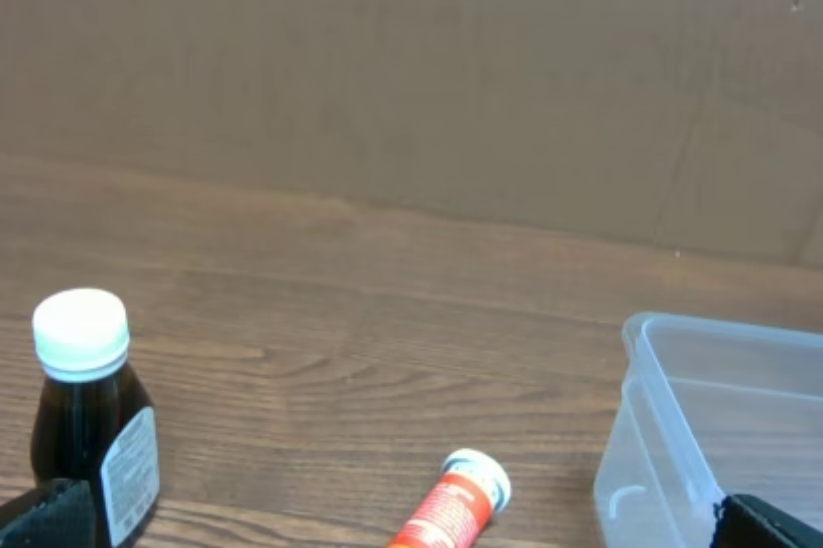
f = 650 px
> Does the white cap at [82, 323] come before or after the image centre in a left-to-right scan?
before
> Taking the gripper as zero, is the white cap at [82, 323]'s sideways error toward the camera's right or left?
left
